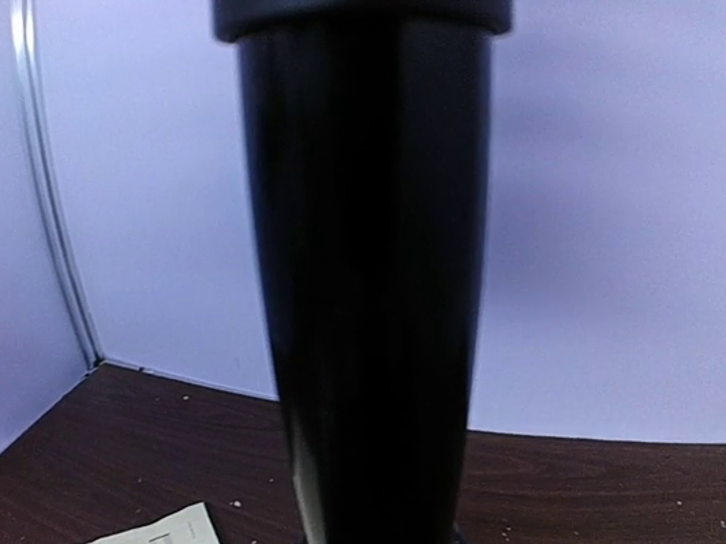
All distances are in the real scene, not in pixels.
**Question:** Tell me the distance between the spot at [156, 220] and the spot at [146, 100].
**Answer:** 156 millimetres

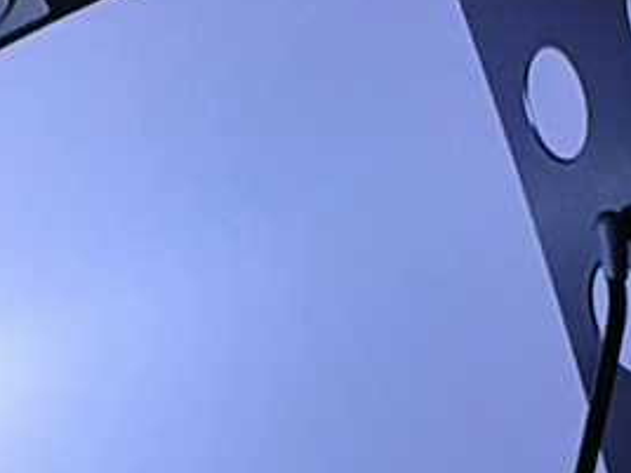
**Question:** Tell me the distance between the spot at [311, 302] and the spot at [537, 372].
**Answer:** 187 millimetres

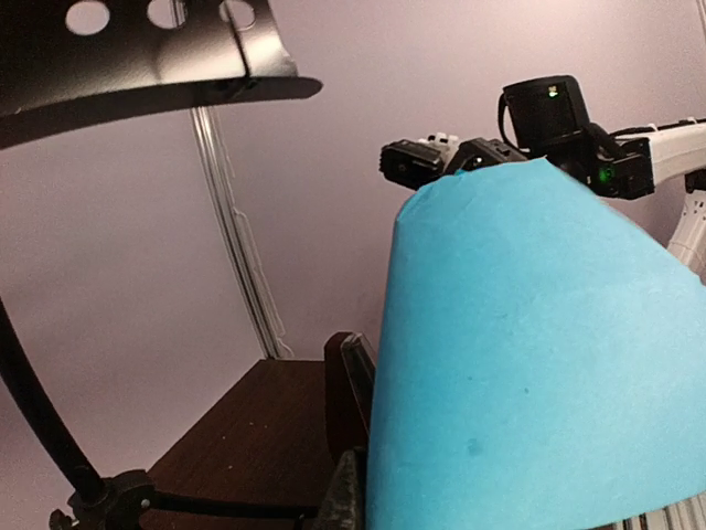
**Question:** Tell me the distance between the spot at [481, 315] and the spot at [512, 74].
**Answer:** 579 millimetres

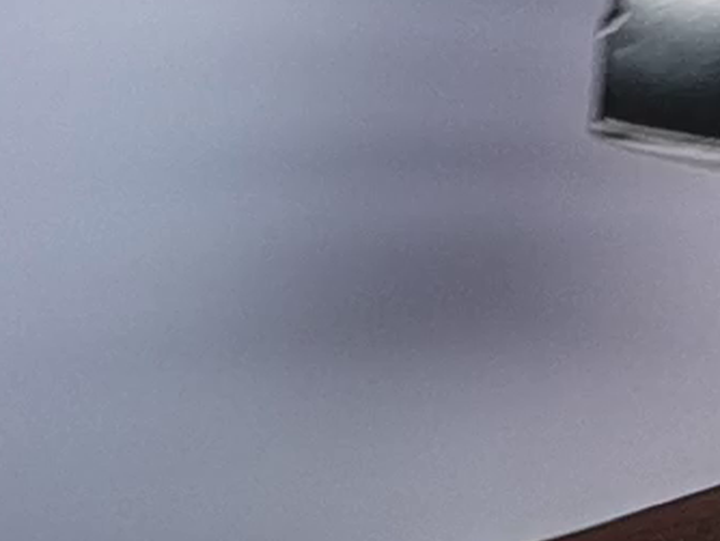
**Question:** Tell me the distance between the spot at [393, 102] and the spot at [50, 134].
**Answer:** 243 millimetres

